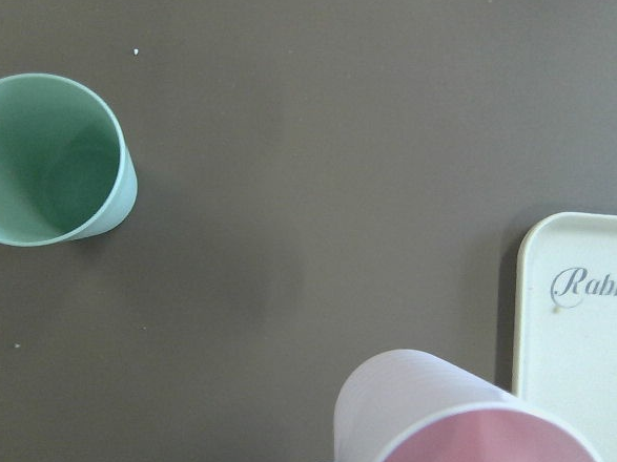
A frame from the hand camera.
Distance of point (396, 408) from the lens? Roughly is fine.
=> around 7 inches
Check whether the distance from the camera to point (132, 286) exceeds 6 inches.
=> yes
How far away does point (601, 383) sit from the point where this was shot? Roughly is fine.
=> around 13 inches
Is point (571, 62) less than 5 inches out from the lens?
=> no
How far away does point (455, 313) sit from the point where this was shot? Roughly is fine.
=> around 13 inches
